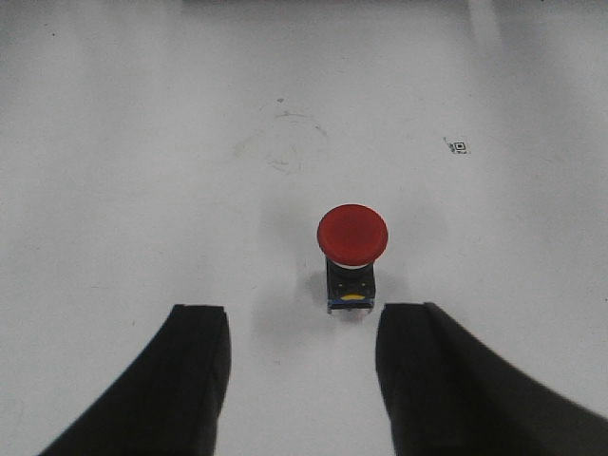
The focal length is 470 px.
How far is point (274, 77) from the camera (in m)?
0.430
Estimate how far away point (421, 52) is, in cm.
44.4
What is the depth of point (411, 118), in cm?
40.0
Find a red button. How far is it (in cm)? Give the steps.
Pixel: (351, 233)
Endpoints: (317, 235), (387, 235)
Size in pixels = 387 − 317 = 70 px
Real size ≈ 3.7 cm
Distance from the camera = focal length × real size ÷ size in pixels = 470 × 3.7 ÷ 70 = 24.8 cm
